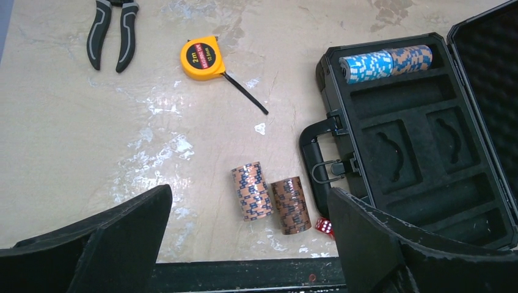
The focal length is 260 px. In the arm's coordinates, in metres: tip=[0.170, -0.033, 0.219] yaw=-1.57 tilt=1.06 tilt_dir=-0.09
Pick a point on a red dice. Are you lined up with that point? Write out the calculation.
Red dice: pixel (322, 226)
Going straight down, the gripper lands at: (228, 199)
Gap right in the image: about 0.127 m
Gap up in the image: about -0.035 m
Image right, in the arm's axes = (cos(yaw), sin(yaw)) = (cos(-1.57), sin(-1.57)) = (0.001, -1.000)
Image up, in the arm's axes = (-sin(yaw), cos(yaw)) = (1.000, 0.001)
Move = gap right * image right + gap up * image up = 0.127 * (0.001, -1.000) + (-0.035) * (1.000, 0.001) = (-0.035, -0.127) m
Goal = tip + move = (0.170, -0.033) + (-0.035, -0.127) = (0.135, -0.160) m
Distance to move = sqrt((-0.035)^2 + (-0.127)^2) = 0.132 m
Lined up (within 0.02 m)? 0.132 >= 0.02, so no
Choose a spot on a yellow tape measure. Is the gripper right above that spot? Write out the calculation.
Yellow tape measure: pixel (200, 55)
Going straight down, the gripper lands at: (228, 199)
Gap right in the image: about -0.047 m
Gap up in the image: about 0.195 m
Image right, in the arm's axes = (cos(yaw), sin(yaw)) = (cos(-1.57), sin(-1.57)) = (0.001, -1.000)
Image up, in the arm's axes = (-sin(yaw), cos(yaw)) = (1.000, 0.001)
Move = gap right * image right + gap up * image up = -0.047 * (0.001, -1.000) + 0.195 * (1.000, 0.001) = (0.195, 0.047) m
Goal = tip + move = (0.170, -0.033) + (0.195, 0.047) = (0.365, 0.014) m
Distance to move = sqrt(0.195^2 + 0.047^2) = 0.201 m
Lined up (within 0.02 m)? 0.201 >= 0.02, so no
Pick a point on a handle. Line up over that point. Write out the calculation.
Handle: pixel (128, 47)
Going straight down, the gripper lands at: (228, 199)
Gap right in the image: about -0.144 m
Gap up in the image: about 0.201 m
Image right, in the arm's axes = (cos(yaw), sin(yaw)) = (cos(-1.57), sin(-1.57)) = (0.001, -1.000)
Image up, in the arm's axes = (-sin(yaw), cos(yaw)) = (1.000, 0.001)
Move = gap right * image right + gap up * image up = -0.144 * (0.001, -1.000) + 0.201 * (1.000, 0.001) = (0.201, 0.144) m
Goal = tip + move = (0.170, -0.033) + (0.201, 0.144) = (0.371, 0.111) m
Distance to move = sqrt(0.201^2 + 0.144^2) = 0.247 m
Lined up before the move (within 0.02 m)? 0.247 >= 0.02, so no
